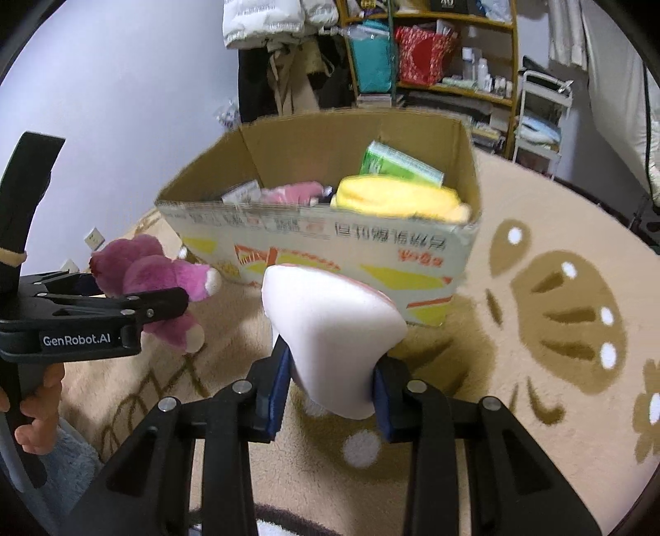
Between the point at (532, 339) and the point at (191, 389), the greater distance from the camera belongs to the point at (191, 389).
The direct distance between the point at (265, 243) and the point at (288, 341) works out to 8.5 cm.
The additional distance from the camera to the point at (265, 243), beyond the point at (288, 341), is 6.5 cm.
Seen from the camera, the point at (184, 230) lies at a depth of 19.8 cm.
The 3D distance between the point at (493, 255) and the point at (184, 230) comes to 29.4 cm.
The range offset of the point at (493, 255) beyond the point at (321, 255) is 6.0 cm.
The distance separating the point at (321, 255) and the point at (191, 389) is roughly 17.0 cm.
